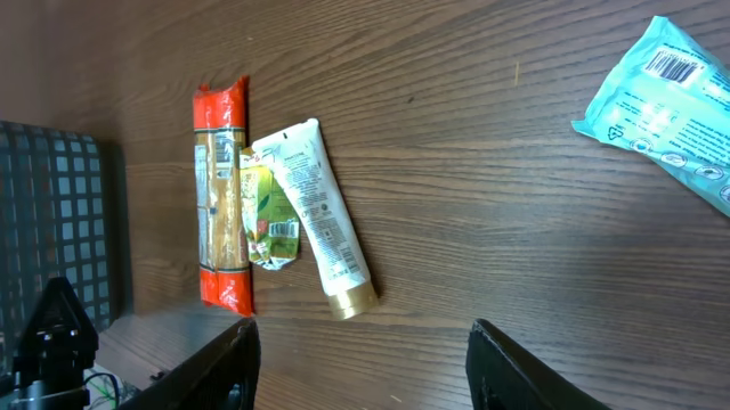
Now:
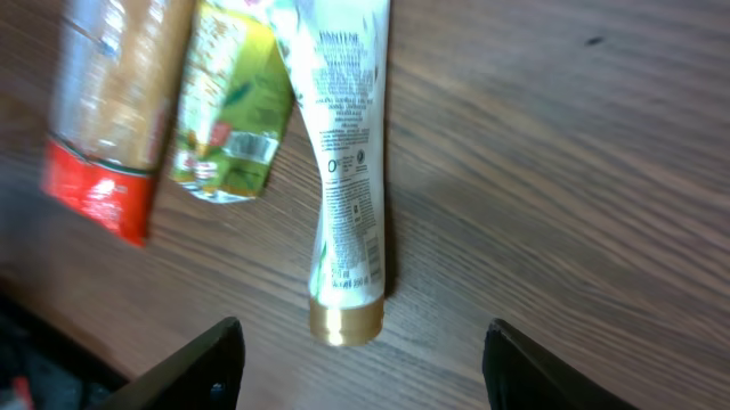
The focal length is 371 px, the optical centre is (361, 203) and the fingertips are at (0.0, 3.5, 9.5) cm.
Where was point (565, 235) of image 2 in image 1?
[452, 202]
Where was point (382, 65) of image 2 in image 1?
[323, 160]
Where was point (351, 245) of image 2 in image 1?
[329, 252]
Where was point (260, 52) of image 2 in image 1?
[268, 179]
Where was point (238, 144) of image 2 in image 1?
[274, 229]
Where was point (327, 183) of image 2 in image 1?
[305, 223]
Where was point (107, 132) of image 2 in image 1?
[221, 252]
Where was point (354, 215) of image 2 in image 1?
[326, 236]
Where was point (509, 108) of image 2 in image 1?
[391, 150]
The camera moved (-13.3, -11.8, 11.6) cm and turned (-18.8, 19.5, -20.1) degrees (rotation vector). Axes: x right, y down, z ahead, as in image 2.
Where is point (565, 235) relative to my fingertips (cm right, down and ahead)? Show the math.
Match in image 1: (452, 202)
Lens distortion: small
With the camera's turn undone = (452, 202) rotated by (18.8, -19.5, 20.1) degrees = (343, 89)
Parallax in x = 343 - 565 = -222 px
Pixels from centre = 343 - 361 = -18 px
Depth = (focal length * move right - pixels from centre * move ahead) / parallax = (371 * (-13.3) - (-18) * 11.6) / (-222) = (-4934.3 - (-208.8)) / (-222) = -4725.5 / (-222) = 21.3 cm
Right of the camera = (x - centre x) * depth / focal length = (565 - 361) * 21.3 / 371 = 11.7 cm
Down from the camera = (y - centre y) * depth / focal length = (235 - 203) * 21.3 / 371 = 1.8 cm
Offset = (right, down, depth) - fingertips = (11.7, 1.8, 21.3) - (0.0, 3.5, 9.5) = (11.7, -1.7, 11.8) cm
Would the fingertips close on that exact spot? no
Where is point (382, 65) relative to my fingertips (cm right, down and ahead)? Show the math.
Match in image 1: (323, 160)
Lens distortion: small
With the camera's turn undone = (323, 160) rotated by (18.8, -19.5, 20.1) degrees = (221, -22)
Parallax in x = 221 - 382 = -161 px
Pixels from centre = 221 - 361 = -140 px
Depth = (focal length * move right - pixels from centre * move ahead) / parallax = (371 * (-13.3) - (-140) * 11.6) / (-161) = (-4934.3 - (-1624)) / (-161) = -3310.3 / (-161) = 20.6 cm
Right of the camera = (x - centre x) * depth / focal length = (382 - 361) * 20.6 / 371 = 1.2 cm
Down from the camera = (y - centre y) * depth / focal length = (65 - 203) * 20.6 / 371 = -7.7 cm
Offset = (right, down, depth) - fingertips = (1.2, -7.7, 20.6) - (0.0, 3.5, 9.5) = (1.2, -11.2, 11.1) cm
Would the fingertips close on that exact spot? no
